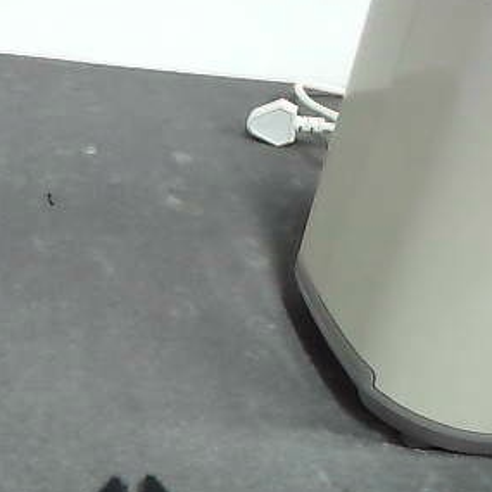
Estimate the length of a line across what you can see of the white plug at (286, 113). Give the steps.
True size ≈ 3.3 cm
Edge pixels: (282, 98), (294, 140)
Apparent size = sqrt((294 - 282)^2 + (140 - 98)^2) = 44 px
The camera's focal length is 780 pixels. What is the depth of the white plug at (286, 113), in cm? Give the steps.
Distance from the camera = focal length * true size / apparent size = 780 * 3.3 / 44 = 58.5 cm
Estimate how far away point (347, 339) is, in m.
0.331
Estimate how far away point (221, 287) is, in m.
0.418
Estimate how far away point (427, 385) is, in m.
0.299
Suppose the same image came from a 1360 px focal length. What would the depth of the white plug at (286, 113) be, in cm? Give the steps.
Distance from the camera = focal length * true size / apparent size = 1360 * 3.3 / 44 = 102.0 cm
